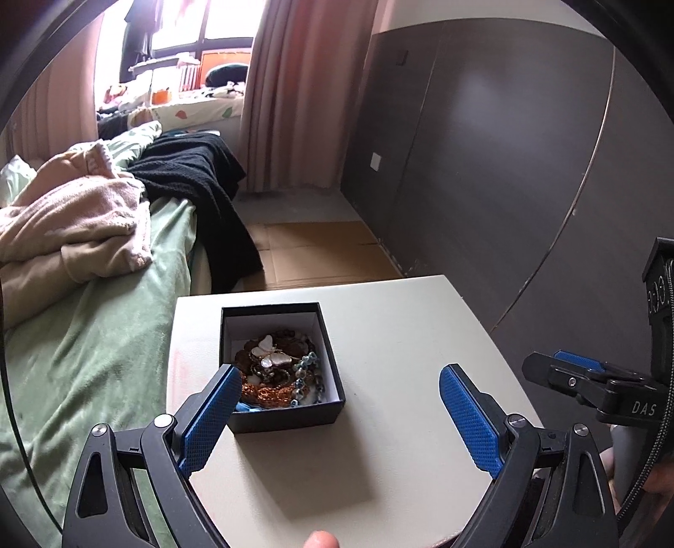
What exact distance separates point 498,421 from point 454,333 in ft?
0.990

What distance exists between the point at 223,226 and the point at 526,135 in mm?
921

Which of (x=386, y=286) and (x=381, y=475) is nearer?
(x=381, y=475)

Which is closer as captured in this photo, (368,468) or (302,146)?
(368,468)

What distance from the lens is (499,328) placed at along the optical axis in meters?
0.672

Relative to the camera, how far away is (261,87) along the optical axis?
100.3 centimetres

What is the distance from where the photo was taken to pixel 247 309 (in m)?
0.252

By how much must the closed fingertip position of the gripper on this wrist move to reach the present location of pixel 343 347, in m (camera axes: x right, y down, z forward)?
(0.006, 0.031, 0.174)

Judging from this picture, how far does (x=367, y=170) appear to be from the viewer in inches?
52.29

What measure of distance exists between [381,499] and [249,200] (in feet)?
5.189

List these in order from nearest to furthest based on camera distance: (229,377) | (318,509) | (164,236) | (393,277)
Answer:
(229,377), (318,509), (164,236), (393,277)

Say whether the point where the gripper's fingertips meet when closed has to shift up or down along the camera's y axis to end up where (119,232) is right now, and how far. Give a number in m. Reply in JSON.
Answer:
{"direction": "up", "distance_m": 0.135}

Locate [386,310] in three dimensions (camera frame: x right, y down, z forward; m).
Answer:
(0.066, 0.024, 0.361)

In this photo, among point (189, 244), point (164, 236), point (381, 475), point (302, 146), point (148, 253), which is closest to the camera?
point (381, 475)

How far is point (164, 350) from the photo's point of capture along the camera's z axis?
0.866ft

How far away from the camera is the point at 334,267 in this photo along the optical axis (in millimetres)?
1115

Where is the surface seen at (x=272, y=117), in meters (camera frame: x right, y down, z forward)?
(-0.370, -0.974, 1.165)

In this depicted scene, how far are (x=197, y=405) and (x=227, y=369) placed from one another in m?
0.024

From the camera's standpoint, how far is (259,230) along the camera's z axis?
4.050 ft

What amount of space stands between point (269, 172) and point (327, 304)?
1.348m

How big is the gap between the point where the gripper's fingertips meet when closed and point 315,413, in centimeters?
10.1

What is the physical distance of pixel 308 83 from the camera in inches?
42.44

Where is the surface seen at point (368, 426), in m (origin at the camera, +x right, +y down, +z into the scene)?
(0.030, 0.136, 0.238)

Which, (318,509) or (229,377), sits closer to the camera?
(229,377)

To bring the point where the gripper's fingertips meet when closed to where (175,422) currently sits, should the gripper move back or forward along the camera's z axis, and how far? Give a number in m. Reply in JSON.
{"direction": "back", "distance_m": 0.066}

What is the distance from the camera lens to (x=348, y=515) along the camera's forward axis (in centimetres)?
16.6

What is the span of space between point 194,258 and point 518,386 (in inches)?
30.14
